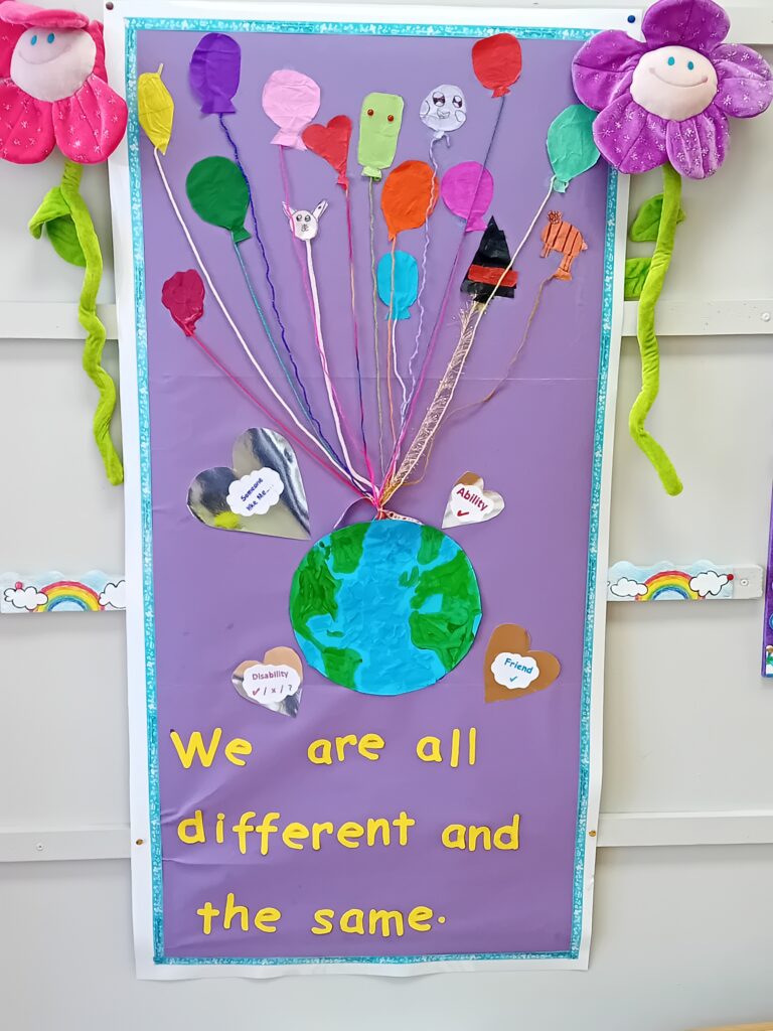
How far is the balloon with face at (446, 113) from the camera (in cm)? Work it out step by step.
Opposite edges: (442, 84), (442, 139)
Actual span: about 6.7 cm
Apparent span = 139 - 84 = 55 px
Focal length: about 880 px
Distance from the camera = focal length * actual span / apparent span = 880 * 6.7 / 55 = 107.2 cm
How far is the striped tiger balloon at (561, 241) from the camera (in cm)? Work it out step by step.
Opposite edges: (559, 212), (559, 280)
Actual span: about 8.6 cm
Apparent span = 280 - 212 = 68 px
Distance from the camera = focal length * actual span / apparent span = 880 * 8.6 / 68 = 111.3 cm
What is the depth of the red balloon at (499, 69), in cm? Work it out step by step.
Opposite edges: (497, 34), (497, 97)
Actual span: about 7.8 cm
Apparent span = 97 - 34 = 63 px
Distance from the camera = focal length * actual span / apparent span = 880 * 7.8 / 63 = 109.0 cm
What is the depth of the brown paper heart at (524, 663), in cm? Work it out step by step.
Opposite edges: (510, 624), (510, 700)
Actual span: about 10.4 cm
Apparent span = 700 - 624 = 76 px
Distance from the camera = focal length * actual span / apparent span = 880 * 10.4 / 76 = 120.4 cm
